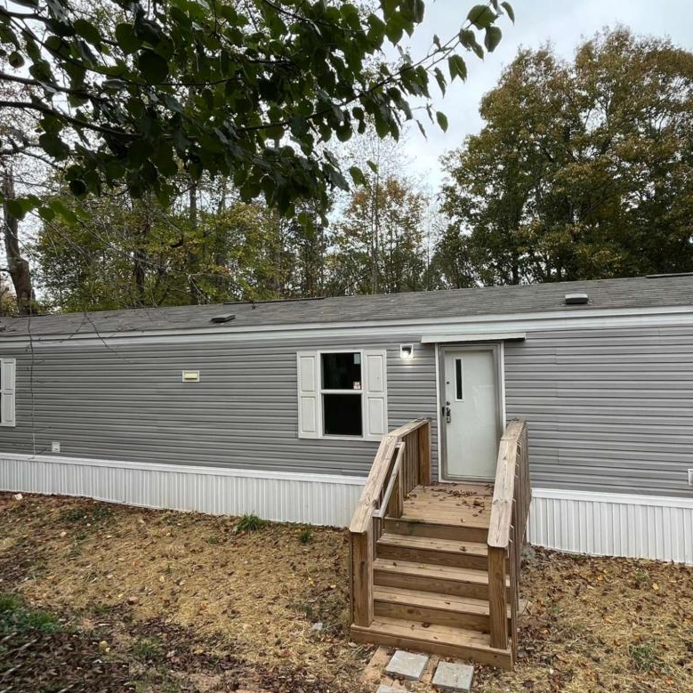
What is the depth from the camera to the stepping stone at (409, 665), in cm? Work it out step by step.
Edges: (389, 661), (424, 669)
Real size across the line of sight: about 29.7 cm
Size in pixels = sqrt((424 - 389)^2 + (669 - 661)^2) = 36 px
Focal length: about 480 px
Depth = focal length * real size / size in pixels = 480 * 29.7 / 36 = 396.0 cm
